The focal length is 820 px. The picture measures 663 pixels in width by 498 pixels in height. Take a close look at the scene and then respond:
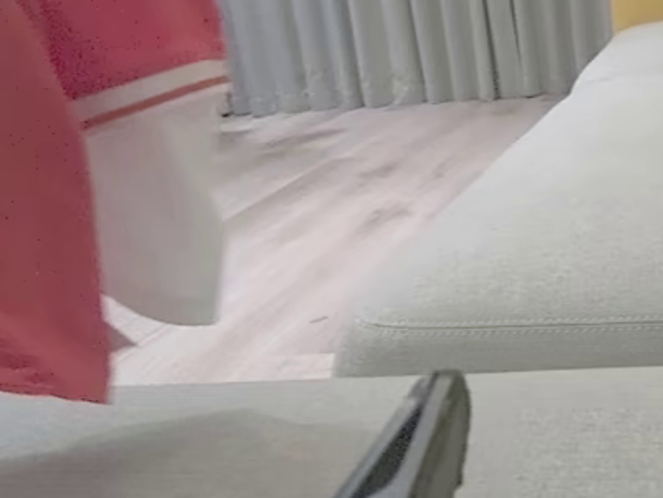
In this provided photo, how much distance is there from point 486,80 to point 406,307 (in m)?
3.271

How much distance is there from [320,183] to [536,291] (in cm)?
205.7

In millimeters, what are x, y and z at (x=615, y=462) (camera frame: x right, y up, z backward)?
(111, -87, -314)

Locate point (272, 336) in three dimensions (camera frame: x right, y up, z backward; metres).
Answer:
(-0.100, -0.158, -1.586)

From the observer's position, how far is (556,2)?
3532 mm

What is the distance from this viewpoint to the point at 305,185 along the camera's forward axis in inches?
105.35

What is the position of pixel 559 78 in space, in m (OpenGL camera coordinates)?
(0.981, 0.772, -3.621)

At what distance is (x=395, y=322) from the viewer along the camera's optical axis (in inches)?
25.52

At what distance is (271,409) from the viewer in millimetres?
443

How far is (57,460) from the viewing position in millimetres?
438

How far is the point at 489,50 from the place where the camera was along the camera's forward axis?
371.6 centimetres

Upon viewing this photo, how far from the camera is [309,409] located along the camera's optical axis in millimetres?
435

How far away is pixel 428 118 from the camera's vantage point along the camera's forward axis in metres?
3.488

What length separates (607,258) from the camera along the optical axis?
2.028 feet
